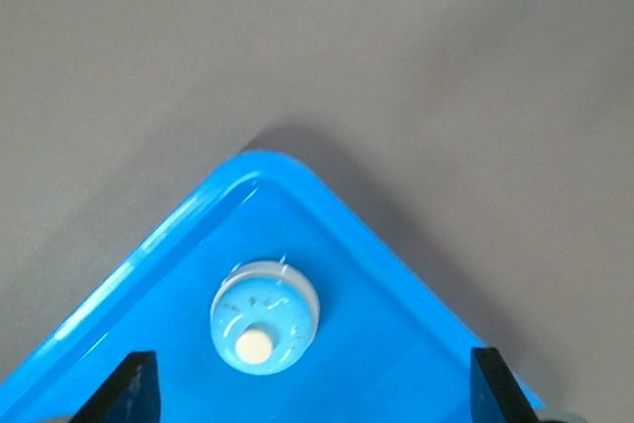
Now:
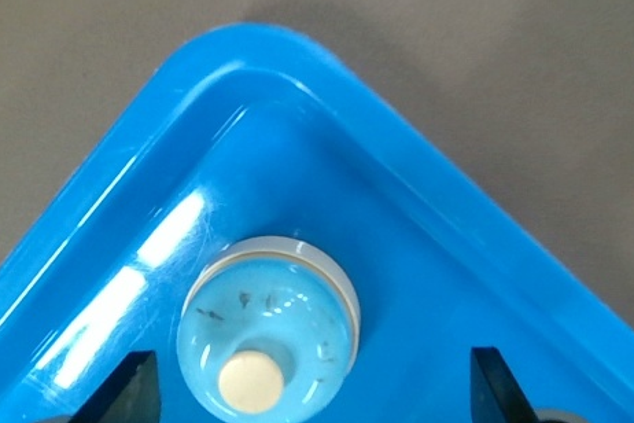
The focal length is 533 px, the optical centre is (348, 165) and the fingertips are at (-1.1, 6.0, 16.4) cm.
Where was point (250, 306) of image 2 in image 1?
[256, 305]
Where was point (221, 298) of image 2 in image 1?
[239, 299]
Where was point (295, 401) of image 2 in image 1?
[277, 359]
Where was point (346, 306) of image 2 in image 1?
[310, 305]
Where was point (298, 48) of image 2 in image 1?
[290, 167]
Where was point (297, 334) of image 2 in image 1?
[280, 321]
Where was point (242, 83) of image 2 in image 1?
[256, 179]
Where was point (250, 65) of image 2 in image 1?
[262, 174]
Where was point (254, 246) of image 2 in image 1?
[258, 268]
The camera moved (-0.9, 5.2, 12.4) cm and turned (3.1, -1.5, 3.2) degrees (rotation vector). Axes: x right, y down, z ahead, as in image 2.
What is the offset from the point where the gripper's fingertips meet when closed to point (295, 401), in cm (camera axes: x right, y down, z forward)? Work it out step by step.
Same point in image 1: (277, 359)
Lens distortion: small
Corrected for the turn = (277, 359) rotated by (-3.1, 1.5, -3.2) degrees = (302, 395)
Disparity in x = 302 − 295 = 7 px, too small to triangulate
Depth ≈ 16.7 cm
Right of the camera = (x − centre x) × depth / focal length = (295 − 348) × 16.7 / 533 = -1.7 cm
Down from the camera = (y − centre y) × depth / focal length = (401 − 165) × 16.7 / 533 = 7.4 cm
From the fingertips = (right, down, depth) − fingertips = (-1.7, 7.4, 16.7) − (-1.1, 6.0, 16.4) = (-0.6, 1.4, 0.3) cm
Is that point where the fingertips would close? maybe
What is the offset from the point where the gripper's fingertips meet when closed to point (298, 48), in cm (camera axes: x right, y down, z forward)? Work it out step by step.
Same point in image 1: (290, 167)
Lens distortion: small
Corrected for the turn = (290, 167) rotated by (-3.1, 1.5, -3.2) degrees = (305, 199)
Disparity in y = 199 − 48 = 151 px
Pixels from centre = 199 − 165 = 34 px
Depth = (focal length × move down − pixels from centre × move ahead) / disparity = (533 × 5.2 − 34 × 12.4) / 151 = (2771.6 − 421.6) / 151 = 2350 / 151 = 15.6 cm
Right of the camera = (x − centre x) × depth / focal length = (298 − 348) × 15.6 / 533 = -1.5 cm
Down from the camera = (y − centre y) × depth / focal length = (48 − 165) × 15.6 / 533 = -3.4 cm
From the fingertips = (right, down, depth) − fingertips = (-1.5, -3.4, 15.6) − (-1.1, 6.0, 16.4) = (-0.4, -9.4, -0.8) cm
Is that point where the fingertips would close? no
